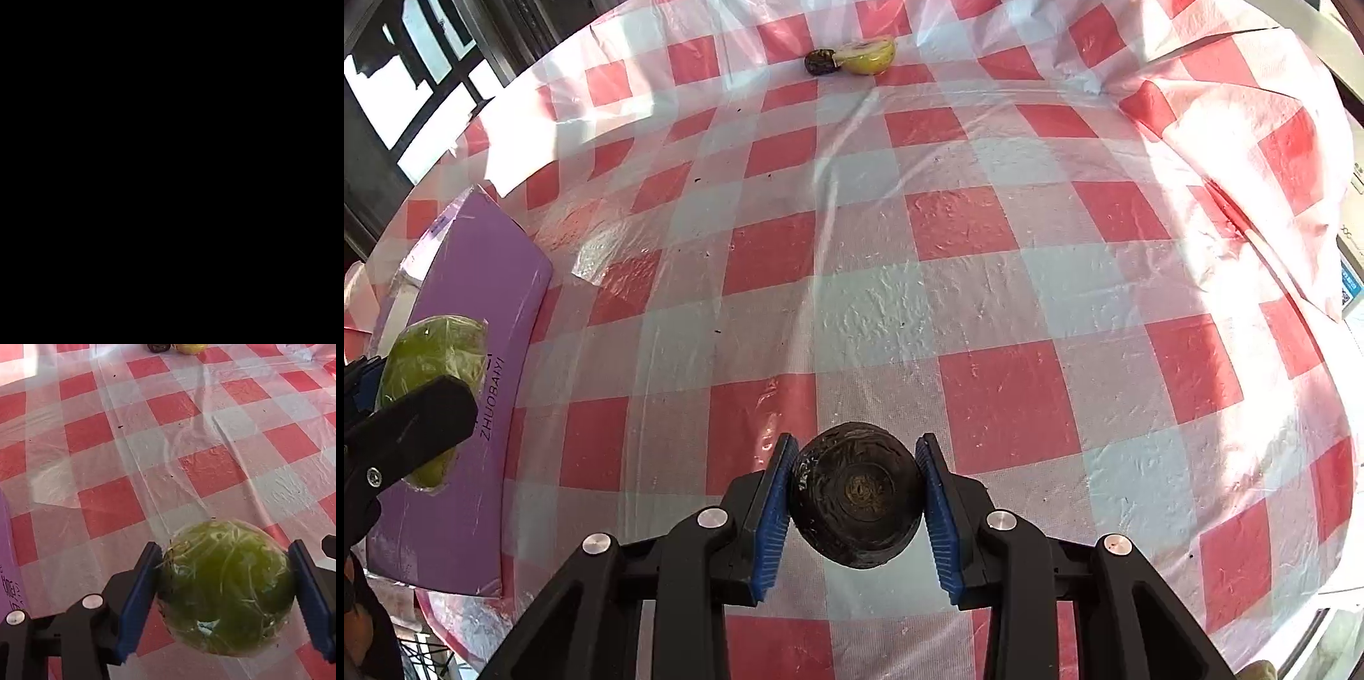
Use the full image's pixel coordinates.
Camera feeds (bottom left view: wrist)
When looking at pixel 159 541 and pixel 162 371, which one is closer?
pixel 159 541

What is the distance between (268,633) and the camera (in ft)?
0.28

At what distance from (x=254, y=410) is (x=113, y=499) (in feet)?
0.70

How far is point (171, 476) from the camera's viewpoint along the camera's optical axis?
28.1cm

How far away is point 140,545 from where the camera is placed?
0.802 feet

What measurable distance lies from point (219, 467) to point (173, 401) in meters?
0.12

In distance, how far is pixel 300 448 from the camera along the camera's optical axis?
29.7cm

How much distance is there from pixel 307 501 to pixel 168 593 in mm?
220

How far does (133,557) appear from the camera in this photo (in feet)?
0.79

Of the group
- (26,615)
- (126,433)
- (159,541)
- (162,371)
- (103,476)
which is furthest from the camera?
(162,371)

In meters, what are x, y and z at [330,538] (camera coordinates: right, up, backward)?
(0.120, -0.023, -0.183)

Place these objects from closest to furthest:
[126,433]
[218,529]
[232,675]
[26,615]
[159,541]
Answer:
1. [26,615]
2. [218,529]
3. [232,675]
4. [159,541]
5. [126,433]

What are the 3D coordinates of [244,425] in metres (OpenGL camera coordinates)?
(0.091, 0.105, -0.317)

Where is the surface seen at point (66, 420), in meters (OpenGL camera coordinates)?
(-0.134, 0.111, -0.327)

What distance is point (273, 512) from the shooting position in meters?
0.26

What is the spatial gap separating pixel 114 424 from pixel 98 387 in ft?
0.29

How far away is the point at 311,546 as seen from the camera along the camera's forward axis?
0.775 ft

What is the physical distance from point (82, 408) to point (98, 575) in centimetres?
22.0

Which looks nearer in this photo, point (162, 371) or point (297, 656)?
point (297, 656)

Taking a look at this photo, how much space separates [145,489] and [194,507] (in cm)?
5.2

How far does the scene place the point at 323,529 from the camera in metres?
0.24

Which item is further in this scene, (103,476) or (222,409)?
(222,409)

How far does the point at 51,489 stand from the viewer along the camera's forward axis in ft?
0.90
